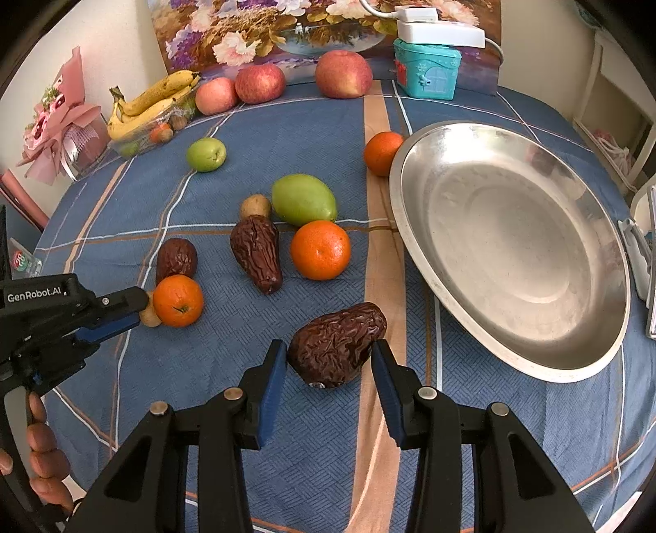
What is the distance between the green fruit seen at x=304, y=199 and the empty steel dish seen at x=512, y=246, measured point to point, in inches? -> Roughly 6.1in
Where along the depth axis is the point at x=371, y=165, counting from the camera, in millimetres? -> Roughly 178mm
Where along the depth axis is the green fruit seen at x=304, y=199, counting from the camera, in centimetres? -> Roughly 15.3cm
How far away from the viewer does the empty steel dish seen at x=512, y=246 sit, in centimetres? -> Roughly 15.0cm
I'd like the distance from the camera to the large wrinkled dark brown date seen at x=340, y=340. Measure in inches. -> Roughly 4.4in
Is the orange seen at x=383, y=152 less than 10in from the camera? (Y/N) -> Y
